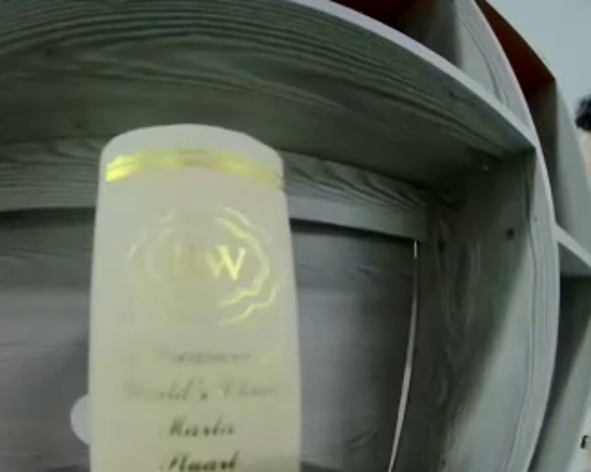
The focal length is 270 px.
1. which one is more distant the surface at column 280, row 291 or the surface at column 113, row 420
Return JSON.
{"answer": "surface at column 280, row 291"}
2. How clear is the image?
It is soft and slightly blurry, so some of the printed text is hard to read.
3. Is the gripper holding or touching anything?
No gripper fingers can be seen, so it isn't clear whether anything is being held or touched.
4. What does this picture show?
A pale, cream-coloured object with gold bands and printed lettering stands in front of a grey wood-grain shelf with a curved frame.
